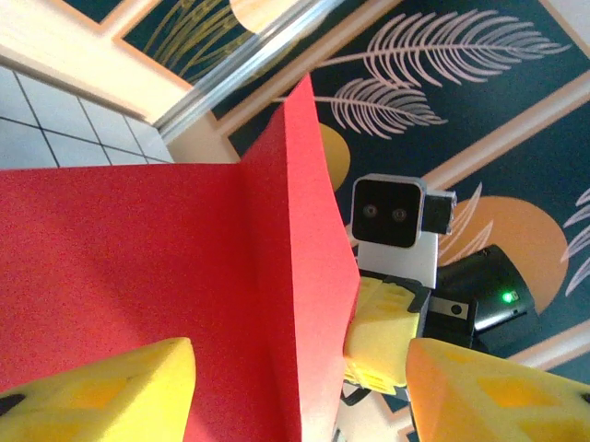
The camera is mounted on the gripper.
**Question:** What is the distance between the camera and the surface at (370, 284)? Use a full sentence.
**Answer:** From where the picture was taken, the surface at (370, 284) is about 20.1 centimetres away.

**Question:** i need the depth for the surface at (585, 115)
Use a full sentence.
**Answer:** As far as I can tell, the surface at (585, 115) is 60.2 centimetres from the camera.

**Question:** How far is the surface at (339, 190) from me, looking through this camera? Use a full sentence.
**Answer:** The surface at (339, 190) lies at roughly 73.3 centimetres from the camera.

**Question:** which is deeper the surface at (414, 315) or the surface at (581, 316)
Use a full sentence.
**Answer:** Depth comparison of the surface at (414, 315) and the surface at (581, 316): the farther is the surface at (581, 316).

